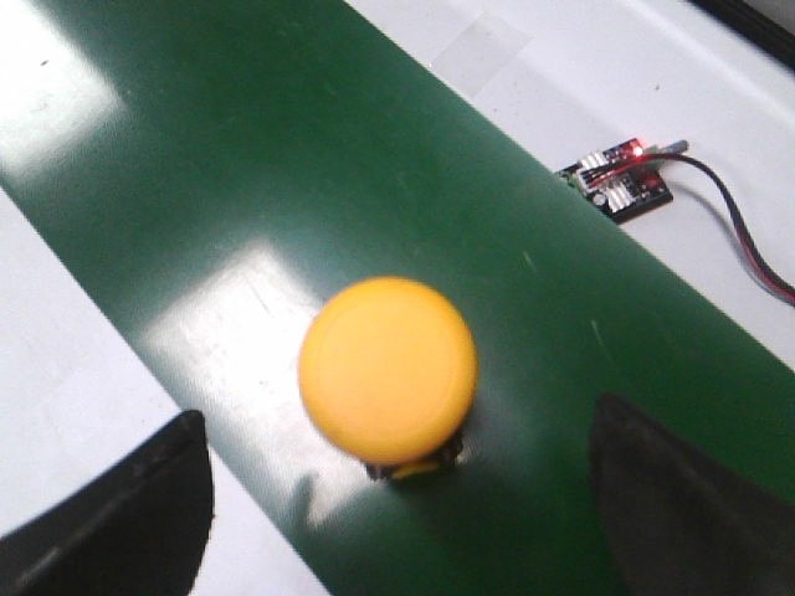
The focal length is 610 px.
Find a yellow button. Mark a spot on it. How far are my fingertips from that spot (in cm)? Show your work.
Where the fingertips would meet: pixel (409, 451), depth ≈ 11.7 cm
Yellow button: pixel (388, 363), depth ≈ 13.7 cm
Forward = object depth − fingertip depth = 13.7 − 11.7 = 2.0 cm
Right of the fingertips ≈ -0.4 cm
Down from the fingertips ≈ -1.4 cm
Distance = √(forward² + right² + down²) = √(2.0² + (-0.4)² + (-1.4)²) = 2.5 cm
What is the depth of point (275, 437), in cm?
19.8
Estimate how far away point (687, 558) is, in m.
0.081
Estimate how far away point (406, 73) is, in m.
0.236
